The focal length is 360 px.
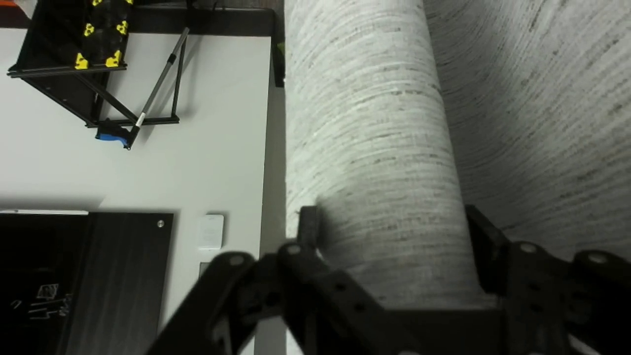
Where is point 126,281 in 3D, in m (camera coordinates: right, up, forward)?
(-0.717, -0.386, 1.363)

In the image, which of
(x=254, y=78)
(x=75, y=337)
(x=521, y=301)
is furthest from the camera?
(x=254, y=78)

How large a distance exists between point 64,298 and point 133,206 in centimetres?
39.9

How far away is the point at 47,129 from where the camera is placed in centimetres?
160.6

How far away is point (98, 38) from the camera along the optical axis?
1.30 metres

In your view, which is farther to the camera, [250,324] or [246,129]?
[246,129]

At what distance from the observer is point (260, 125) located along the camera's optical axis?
166.7 cm

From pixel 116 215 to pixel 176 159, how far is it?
327mm

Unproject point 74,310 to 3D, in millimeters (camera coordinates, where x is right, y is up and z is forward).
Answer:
(-878, -477, 1312)

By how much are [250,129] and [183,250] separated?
0.60 metres

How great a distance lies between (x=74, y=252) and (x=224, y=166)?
2.139 feet

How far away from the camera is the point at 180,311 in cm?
9.3

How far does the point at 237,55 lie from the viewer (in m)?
1.84

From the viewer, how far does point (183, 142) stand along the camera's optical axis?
1.62 metres

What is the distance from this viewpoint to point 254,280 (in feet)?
0.37

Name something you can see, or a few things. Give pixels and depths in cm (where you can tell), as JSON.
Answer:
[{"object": "curtain", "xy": [379, 124]}, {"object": "white wall", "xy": [222, 158], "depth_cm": 159.9}]

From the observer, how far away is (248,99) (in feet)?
5.68

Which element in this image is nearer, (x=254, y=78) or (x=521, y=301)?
(x=521, y=301)
